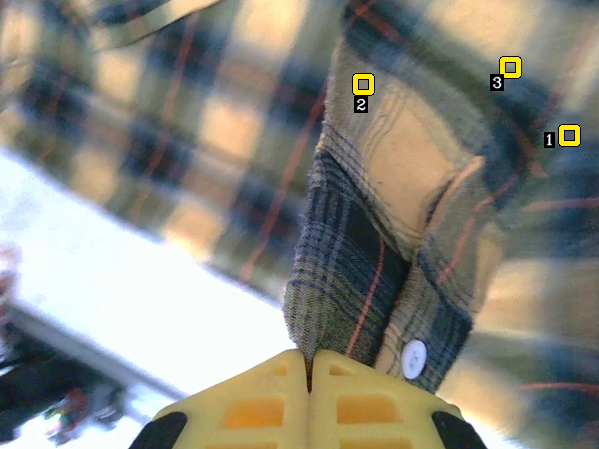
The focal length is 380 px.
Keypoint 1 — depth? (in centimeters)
23.9 cm
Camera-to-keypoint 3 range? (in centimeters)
24.6 cm
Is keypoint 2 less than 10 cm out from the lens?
nope
